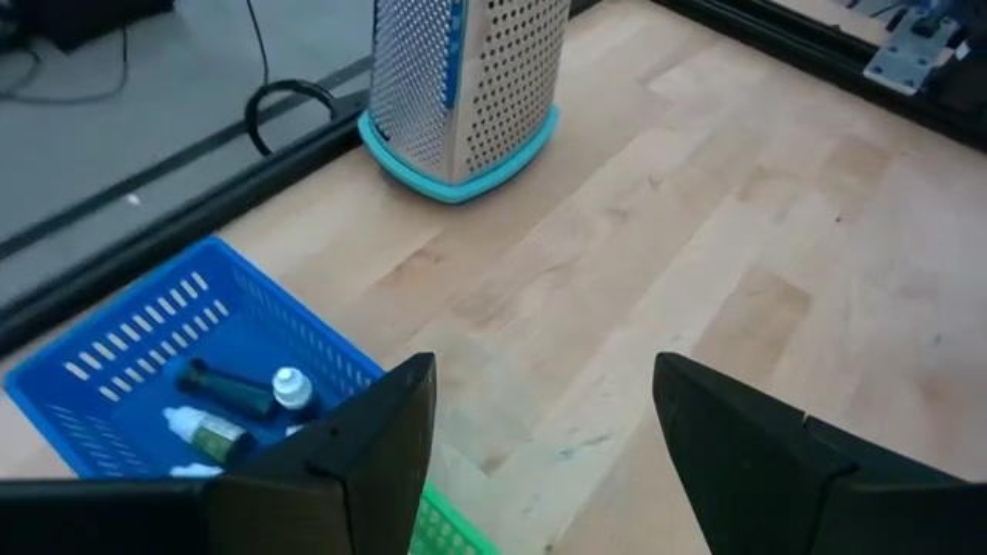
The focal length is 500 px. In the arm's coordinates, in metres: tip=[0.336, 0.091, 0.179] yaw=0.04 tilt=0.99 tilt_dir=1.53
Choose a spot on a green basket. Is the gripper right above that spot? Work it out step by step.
Green basket: at (448, 534)
Spot straight below the gripper: (476, 532)
Offset right in the picture ~ -0.015 m
Offset up in the picture ~ -0.008 m
Picture right, in the arm's axes = (cos(yaw), sin(yaw)) = (cos(0.04), sin(0.04)) = (0.999, 0.040)
Picture up, in the arm's axes = (-sin(yaw), cos(yaw)) = (-0.040, 0.999)
Move = offset right * picture right + offset up * picture up = -0.015 * (0.999, 0.040) + (-0.008) * (-0.040, 0.999) = (-0.015, -0.009) m
Target = tip + move = (0.336, 0.091) + (-0.015, -0.009) = (0.321, 0.082) m
Length of the move = sqrt((-0.015)**2 + (-0.009)**2) = 0.017 m
Lined up (within 0.02 m)? 0.017 < 0.02, so yes
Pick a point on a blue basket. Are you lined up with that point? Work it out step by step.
Blue basket: at (207, 309)
Spot straight below the gripper: (476, 532)
Offset right in the picture ~ -0.165 m
Offset up in the picture ~ 0.114 m
Picture right, in the arm's axes = (cos(yaw), sin(yaw)) = (cos(0.04), sin(0.04)) = (0.999, 0.040)
Picture up, in the arm's axes = (-sin(yaw), cos(yaw)) = (-0.040, 0.999)
Move = offset right * picture right + offset up * picture up = -0.165 * (0.999, 0.040) + 0.114 * (-0.040, 0.999) = (-0.169, 0.107) m
Target = tip + move = (0.336, 0.091) + (-0.169, 0.107) = (0.167, 0.198) m
Length of the move = sqrt((-0.169)**2 + 0.107**2) = 0.200 m
Lined up (within 0.02 m)? 0.200 >= 0.02, so no
